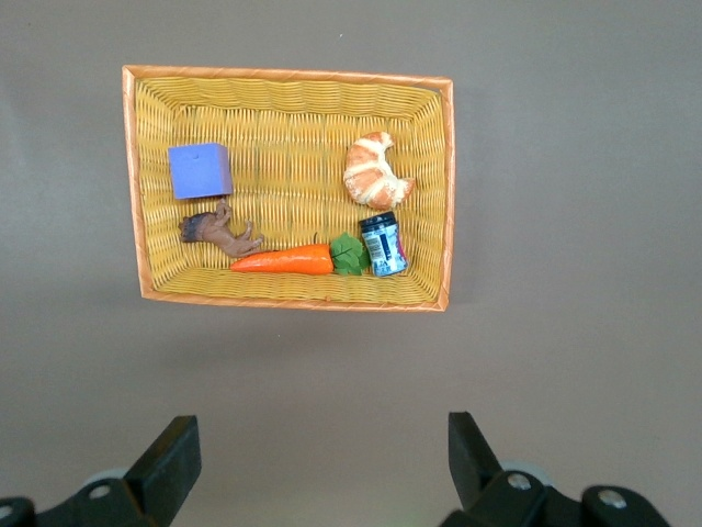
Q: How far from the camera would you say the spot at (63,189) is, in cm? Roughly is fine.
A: 58 cm
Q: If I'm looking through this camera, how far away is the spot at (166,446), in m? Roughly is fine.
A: 0.13 m
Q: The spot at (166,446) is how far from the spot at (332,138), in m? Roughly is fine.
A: 0.49 m
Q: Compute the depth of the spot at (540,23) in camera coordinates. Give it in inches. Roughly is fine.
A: 22 in
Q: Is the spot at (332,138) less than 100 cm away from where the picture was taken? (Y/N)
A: Y
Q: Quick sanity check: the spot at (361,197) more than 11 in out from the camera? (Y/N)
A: Y
